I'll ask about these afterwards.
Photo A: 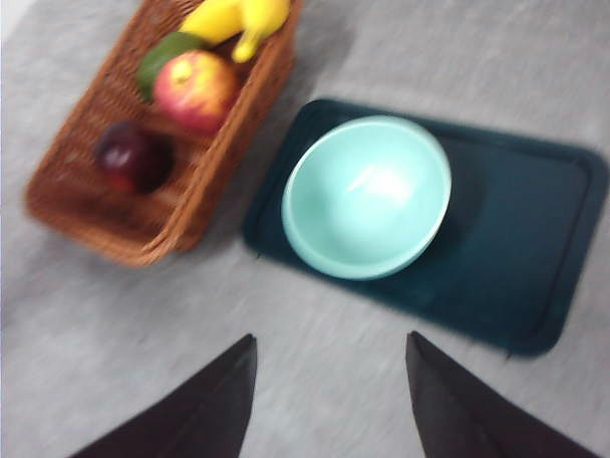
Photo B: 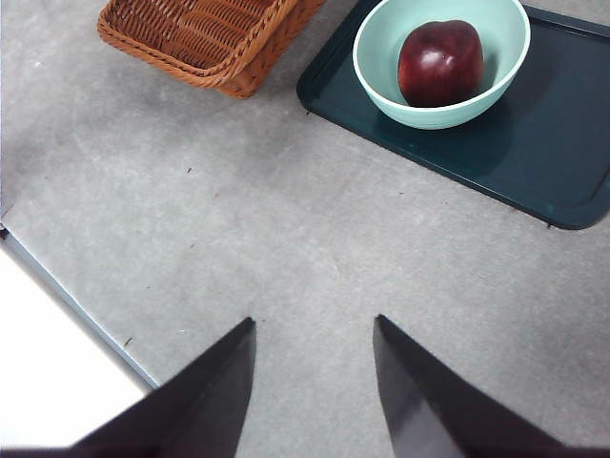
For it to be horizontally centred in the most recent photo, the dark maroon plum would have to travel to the left.
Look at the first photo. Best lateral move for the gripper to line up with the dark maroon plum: left.
